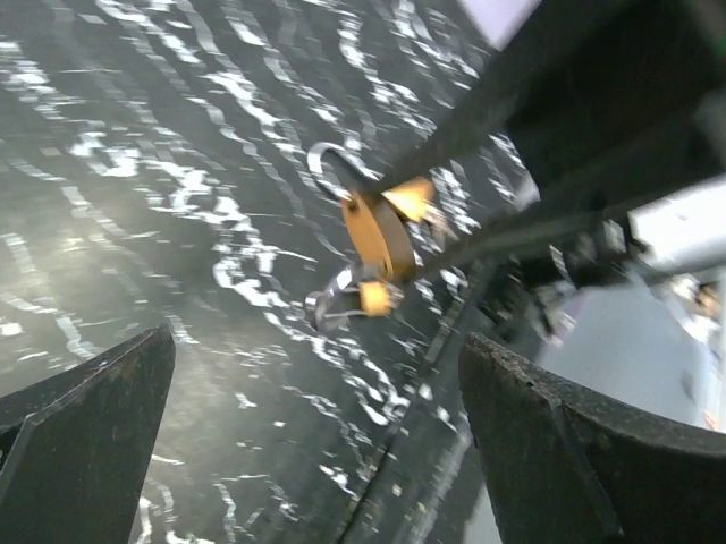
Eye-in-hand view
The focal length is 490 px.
1. From the camera's point of view, is the held padlock @ (379, 234) more than 30 cm away?
no
2. How far into the scene is the surface at (691, 304), counting from the camera?
around 91.4 cm
3. Which lies at a shorter distance from the camera: the surface at (540, 166) or the surface at (85, 405)?
the surface at (85, 405)
4. In terms of distance to the camera, which is greater: the surface at (553, 152) or the surface at (513, 367)?
the surface at (553, 152)
5. Between the surface at (102, 217) and the surface at (513, 367), how far is it?
around 31.0 cm
6. Can you tell me which is farther away, the surface at (102, 217) or the surface at (605, 330)?
the surface at (605, 330)
